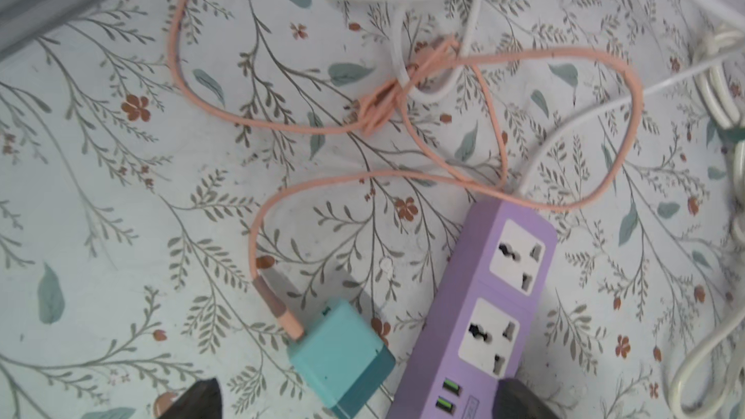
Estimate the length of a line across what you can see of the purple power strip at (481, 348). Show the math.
Physical size ≈ 5.4 cm
Opposite edges: (424, 327), (518, 363)
Apparent size = √((518 - 424)² + (363 - 327)²) = 101 px
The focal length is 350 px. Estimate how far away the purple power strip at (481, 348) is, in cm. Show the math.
Distance from the camera = focal length × physical size / apparent size = 350 × 5.4 / 101 = 18.7 cm
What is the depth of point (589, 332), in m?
0.251
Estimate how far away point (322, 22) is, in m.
0.218
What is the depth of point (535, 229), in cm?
21.0
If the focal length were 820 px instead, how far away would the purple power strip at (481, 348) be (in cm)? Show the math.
Distance from the camera = focal length × physical size / apparent size = 820 × 5.4 / 101 = 43.8 cm
